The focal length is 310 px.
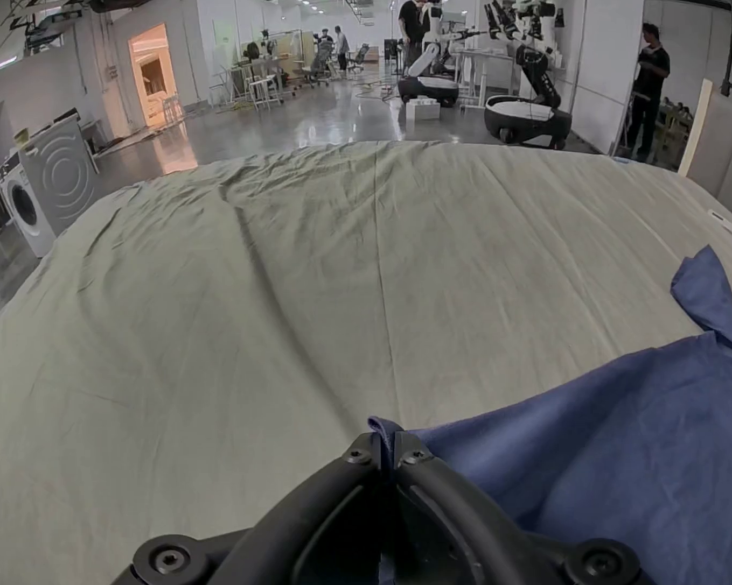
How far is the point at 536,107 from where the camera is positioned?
1863 millimetres

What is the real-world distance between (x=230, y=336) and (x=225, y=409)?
3.03 inches

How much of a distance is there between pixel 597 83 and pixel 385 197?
3.033 metres

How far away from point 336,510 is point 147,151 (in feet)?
17.450

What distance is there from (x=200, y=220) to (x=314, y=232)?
0.220 m

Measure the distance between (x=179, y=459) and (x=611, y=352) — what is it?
38.8 centimetres

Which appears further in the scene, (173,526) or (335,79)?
(335,79)

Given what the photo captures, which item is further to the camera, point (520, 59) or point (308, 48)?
point (308, 48)

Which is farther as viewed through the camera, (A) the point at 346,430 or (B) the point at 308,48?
(B) the point at 308,48

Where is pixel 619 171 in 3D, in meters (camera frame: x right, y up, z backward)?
(0.642, 0.322, -0.568)

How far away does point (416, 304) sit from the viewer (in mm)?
289

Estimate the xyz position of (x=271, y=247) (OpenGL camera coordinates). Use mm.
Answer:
(-119, 57, -375)

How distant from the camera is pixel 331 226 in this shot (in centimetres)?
39.9

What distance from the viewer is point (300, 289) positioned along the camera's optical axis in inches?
12.42

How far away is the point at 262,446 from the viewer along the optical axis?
19.7 centimetres

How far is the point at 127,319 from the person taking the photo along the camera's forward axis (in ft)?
0.993

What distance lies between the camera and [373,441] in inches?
3.90

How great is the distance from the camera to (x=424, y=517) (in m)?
0.069

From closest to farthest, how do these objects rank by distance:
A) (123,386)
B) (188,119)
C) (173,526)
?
(173,526) < (123,386) < (188,119)

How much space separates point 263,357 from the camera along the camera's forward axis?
0.839ft

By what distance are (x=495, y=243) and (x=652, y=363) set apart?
23.6 centimetres

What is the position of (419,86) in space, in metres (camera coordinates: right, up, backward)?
(0.563, 2.337, -2.943)

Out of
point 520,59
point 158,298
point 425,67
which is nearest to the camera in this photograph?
point 158,298
